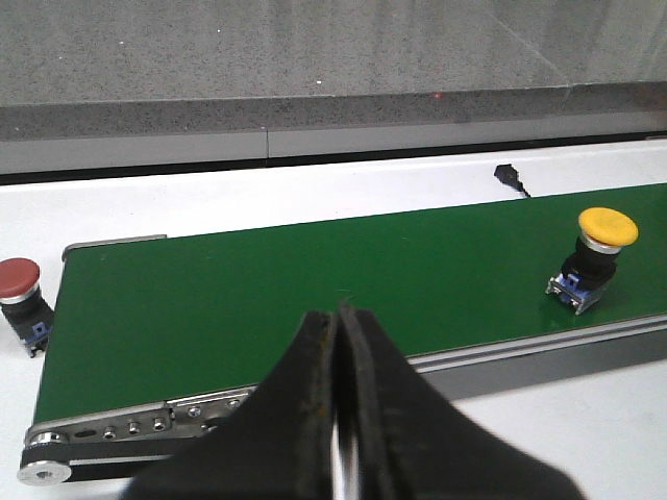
Query: Taking 32 in as the threshold, is the point at x=599, y=453 beyond it from the camera?
Result: no
Query: How far apart, point to point, are the point at x=376, y=392 and the point at x=20, y=359? Measure in inches.
Result: 16.8 in
Query: Estimate the camera's range to the point at x=637, y=188. Measure in inches.
Result: 20.2 in
